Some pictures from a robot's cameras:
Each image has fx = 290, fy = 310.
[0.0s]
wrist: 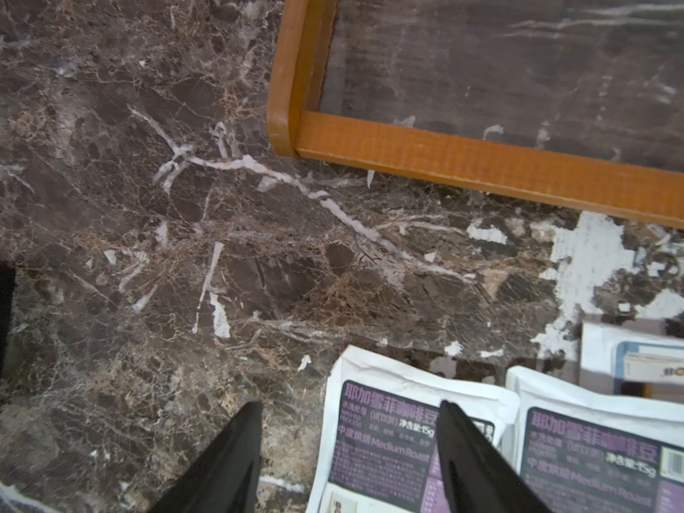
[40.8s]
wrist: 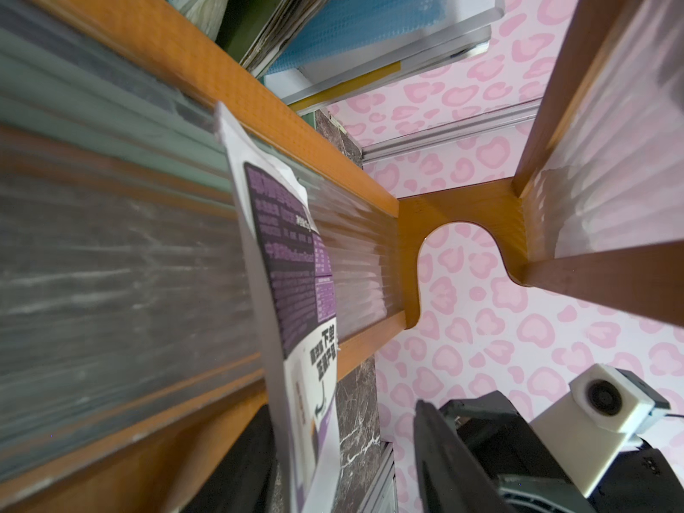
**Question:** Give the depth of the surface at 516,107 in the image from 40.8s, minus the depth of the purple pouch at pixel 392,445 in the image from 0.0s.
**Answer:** 47 centimeters

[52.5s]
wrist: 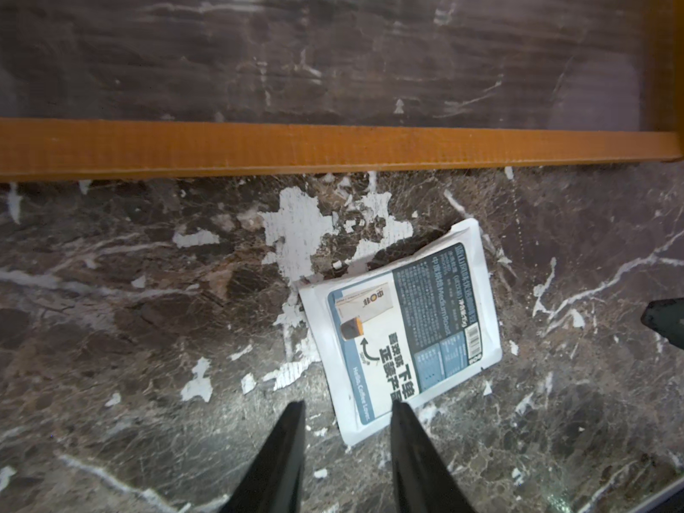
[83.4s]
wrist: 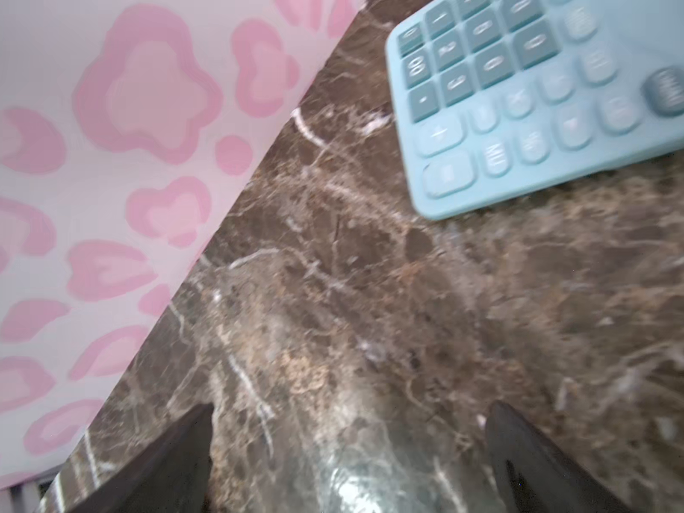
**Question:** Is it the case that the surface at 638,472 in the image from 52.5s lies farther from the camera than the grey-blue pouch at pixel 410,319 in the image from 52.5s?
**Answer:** Yes

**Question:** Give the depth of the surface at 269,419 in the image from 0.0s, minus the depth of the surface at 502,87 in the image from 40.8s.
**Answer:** -40 centimeters

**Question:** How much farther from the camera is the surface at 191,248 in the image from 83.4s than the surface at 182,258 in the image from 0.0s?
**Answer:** 6 centimeters

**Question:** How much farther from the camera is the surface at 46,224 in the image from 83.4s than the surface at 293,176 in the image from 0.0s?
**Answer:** 3 centimeters

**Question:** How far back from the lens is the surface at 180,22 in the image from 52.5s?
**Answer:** 14 centimeters

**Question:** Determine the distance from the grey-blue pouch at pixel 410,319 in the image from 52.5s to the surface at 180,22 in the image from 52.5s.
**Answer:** 19 centimeters

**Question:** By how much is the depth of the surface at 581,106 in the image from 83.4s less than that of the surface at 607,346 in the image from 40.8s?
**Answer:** 47 centimeters

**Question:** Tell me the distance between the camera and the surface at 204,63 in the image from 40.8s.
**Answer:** 10 centimeters

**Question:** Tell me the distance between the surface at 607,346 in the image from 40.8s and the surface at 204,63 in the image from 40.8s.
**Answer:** 80 centimeters

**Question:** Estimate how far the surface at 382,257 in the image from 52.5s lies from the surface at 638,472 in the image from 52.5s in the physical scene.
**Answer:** 33 centimeters

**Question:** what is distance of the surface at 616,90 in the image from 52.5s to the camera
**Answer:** 23 centimeters

